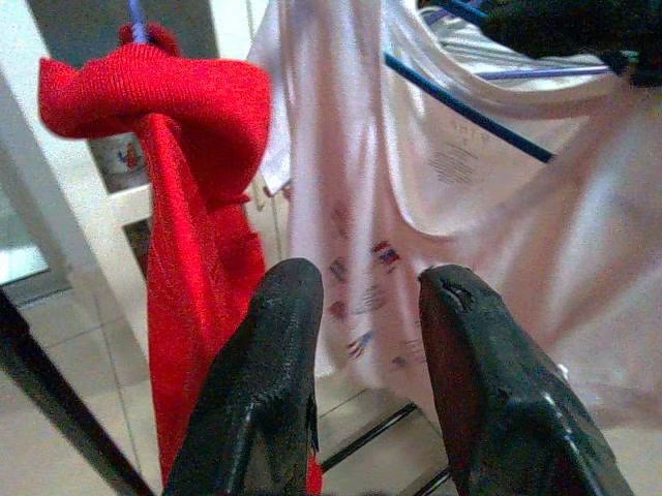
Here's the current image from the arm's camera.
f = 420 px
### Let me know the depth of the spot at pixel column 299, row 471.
6.9 centimetres, roughly.

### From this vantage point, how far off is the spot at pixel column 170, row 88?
Around 14.4 centimetres.

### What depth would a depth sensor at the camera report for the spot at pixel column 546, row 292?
About 28.8 centimetres.

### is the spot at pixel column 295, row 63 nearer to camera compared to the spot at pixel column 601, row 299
no

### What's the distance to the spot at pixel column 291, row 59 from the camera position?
36.4 centimetres.

